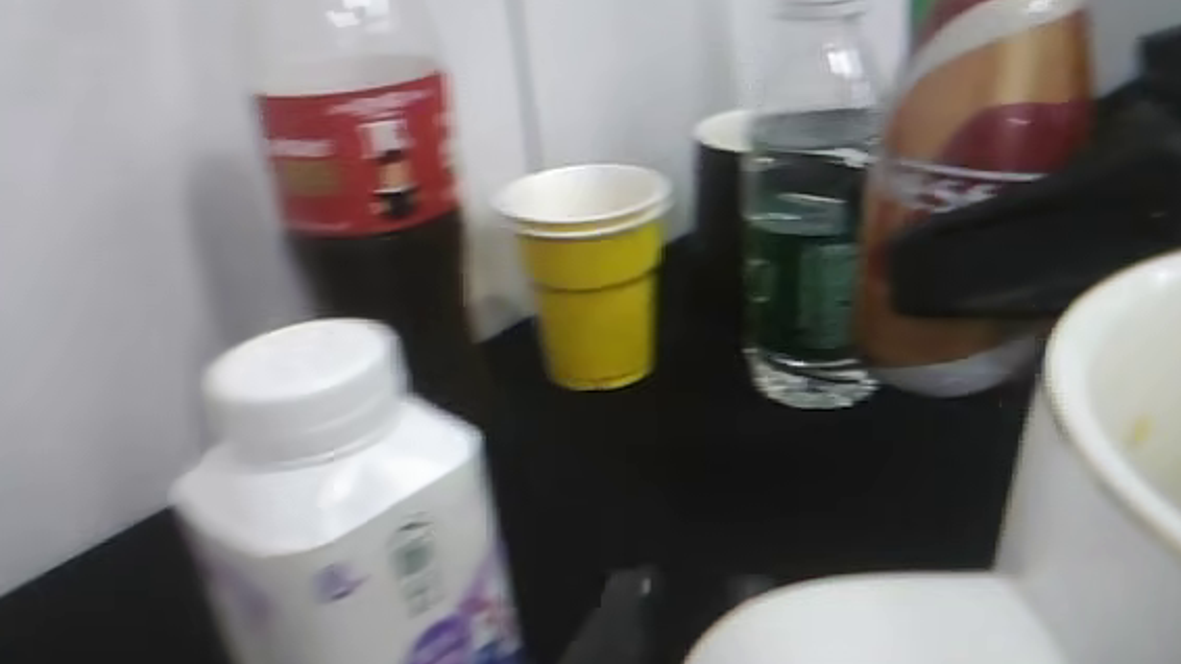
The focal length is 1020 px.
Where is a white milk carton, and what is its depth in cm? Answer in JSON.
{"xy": [355, 575], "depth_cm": 22.8}
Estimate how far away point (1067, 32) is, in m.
0.202
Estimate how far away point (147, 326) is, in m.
0.377
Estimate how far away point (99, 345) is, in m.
0.365
